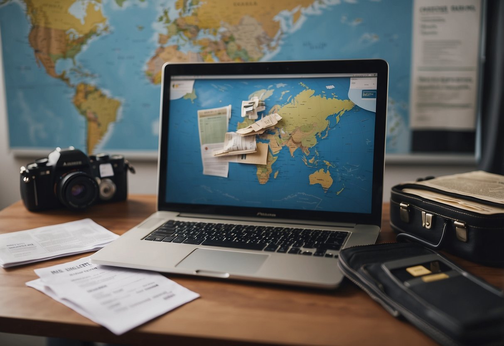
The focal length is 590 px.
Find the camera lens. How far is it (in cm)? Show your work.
Pixel: (77, 190)
Opposite edges: (56, 191), (97, 188)
Apparent span = √((97 − 56)² + (191 − 188)²) = 41 px
Real span ≈ 6.5 cm
Depth = focal length × real span ÷ apparent span = 590 × 6.5 ÷ 41 = 93.5 cm
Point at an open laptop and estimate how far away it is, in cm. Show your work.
Pixel: (266, 182)
Opposite edges: (97, 263), (385, 92)
Apparent span = √((385 − 97)² + (263 − 92)²) = 335 px
Real span ≈ 46.4 cm
Depth = focal length × real span ÷ apparent span = 590 × 46.4 ÷ 335 = 81.7 cm
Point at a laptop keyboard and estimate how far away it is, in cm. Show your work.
Pixel: (252, 238)
Opposite edges: (148, 235), (342, 244)
Apparent span = √((342 − 148)² + (244 − 235)²) = 194 px
Real span ≈ 25.0 cm
Depth = focal length × real span ÷ apparent span = 590 × 25.0 ÷ 194 = 76.0 cm
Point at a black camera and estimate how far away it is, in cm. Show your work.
Pixel: (73, 180)
Opposite edges: (21, 186), (134, 172)
Apparent span = √((134 − 21)² + (186 − 172)²) = 114 px
Real span ≈ 18.1 cm
Depth = focal length × real span ÷ apparent span = 590 × 18.1 ÷ 114 = 93.7 cm
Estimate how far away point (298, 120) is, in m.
0.815
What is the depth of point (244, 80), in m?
0.839
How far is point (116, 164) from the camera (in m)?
0.983
